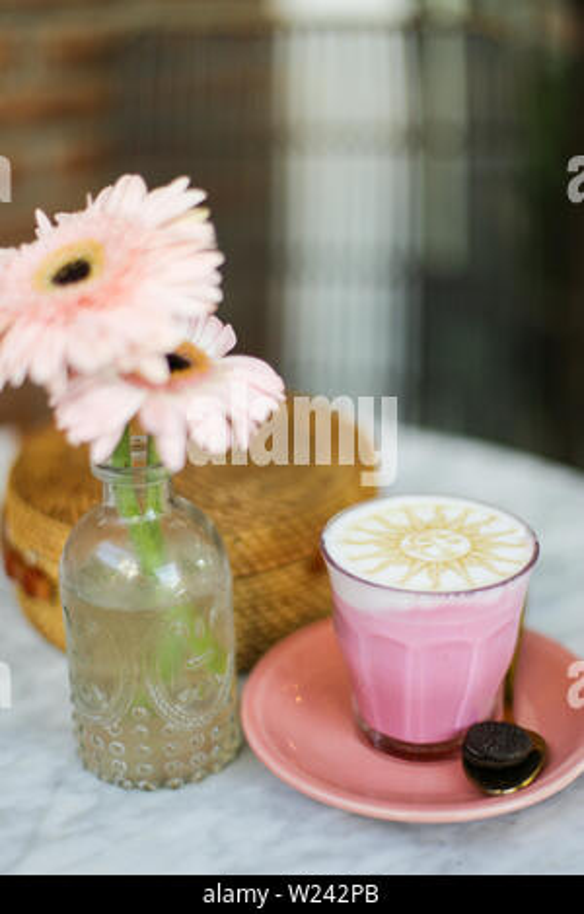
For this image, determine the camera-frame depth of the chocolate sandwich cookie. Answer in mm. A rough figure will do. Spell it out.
Six hundred sixty-nine millimetres.

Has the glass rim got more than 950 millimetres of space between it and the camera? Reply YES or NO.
NO.

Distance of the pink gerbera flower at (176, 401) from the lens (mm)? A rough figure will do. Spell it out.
Six hundred three millimetres.

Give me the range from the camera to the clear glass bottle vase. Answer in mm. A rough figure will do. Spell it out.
Six hundred seventy-four millimetres.

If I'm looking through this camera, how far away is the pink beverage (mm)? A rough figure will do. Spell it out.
Six hundred fifty-three millimetres.

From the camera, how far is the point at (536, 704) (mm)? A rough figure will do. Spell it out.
Seven hundred twenty-one millimetres.

